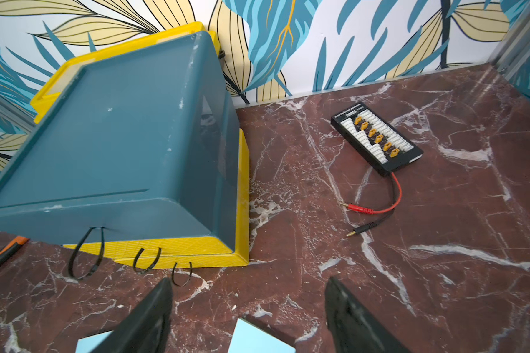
Query: Horizontal direction for moving the blue sticky note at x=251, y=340 to the black connector board at x=386, y=150? (left/right)
(a) right
(b) left
Result: (a) right
Query: Would the fingertips overshoot the level of the blue sticky note were the gripper moved 100 millimetres forward along its axis?
(a) No
(b) Yes
Result: (b) Yes
Query: To drag the blue sticky note across to the black connector board at x=386, y=150, does it go up or down in the image?
(a) down
(b) up
Result: (b) up
Query: Is a 100 millimetres forward movement of the gripper going to undershoot the black connector board at x=386, y=150 with the fingertips?
(a) No
(b) Yes
Result: (b) Yes
